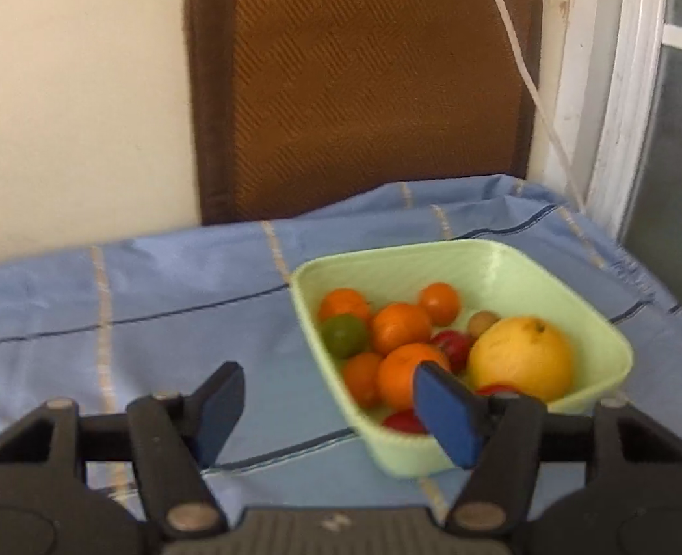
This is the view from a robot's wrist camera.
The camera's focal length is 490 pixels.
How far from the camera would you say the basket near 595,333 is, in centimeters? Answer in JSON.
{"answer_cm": 27.0}

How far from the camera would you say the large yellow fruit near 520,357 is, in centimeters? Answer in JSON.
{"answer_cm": 24.2}

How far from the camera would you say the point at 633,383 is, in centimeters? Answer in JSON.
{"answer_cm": 29.3}

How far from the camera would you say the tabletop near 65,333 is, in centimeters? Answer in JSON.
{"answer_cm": 33.2}

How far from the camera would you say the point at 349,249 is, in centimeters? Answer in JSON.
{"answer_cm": 41.7}

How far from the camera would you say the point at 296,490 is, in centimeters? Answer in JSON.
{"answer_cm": 22.8}

